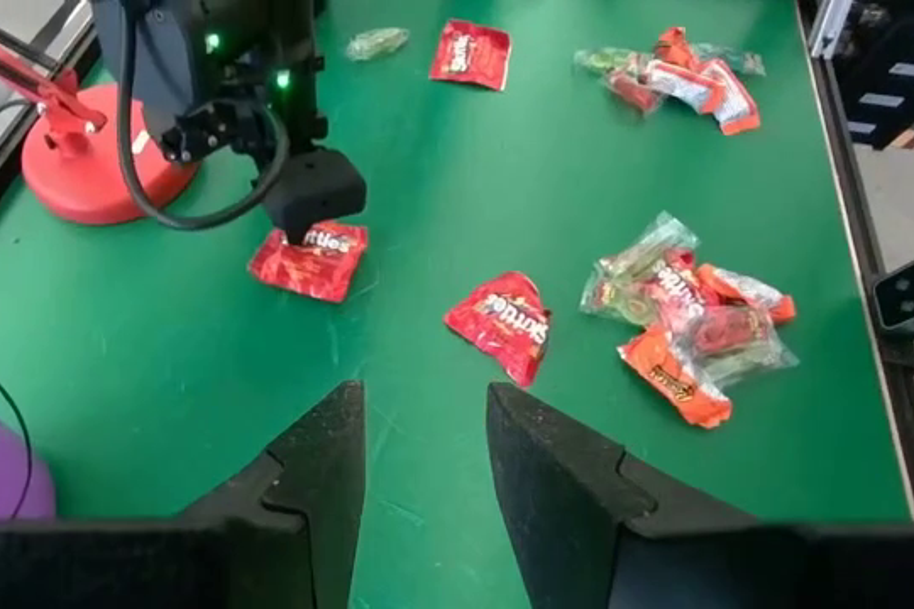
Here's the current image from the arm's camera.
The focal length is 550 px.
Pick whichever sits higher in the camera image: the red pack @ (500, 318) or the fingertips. The red pack @ (500, 318) is higher in the camera image.
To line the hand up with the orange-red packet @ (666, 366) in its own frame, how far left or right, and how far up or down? It's 0.189 m to the right and 0.112 m down in the gripper's frame.
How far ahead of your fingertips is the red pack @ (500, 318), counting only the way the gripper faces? About 0.282 m.
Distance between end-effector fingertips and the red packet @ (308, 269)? About 0.327 m straight-line.
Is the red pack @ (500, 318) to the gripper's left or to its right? I'd say right.
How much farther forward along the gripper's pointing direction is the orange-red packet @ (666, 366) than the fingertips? Roughly 0.248 m ahead of the tips.
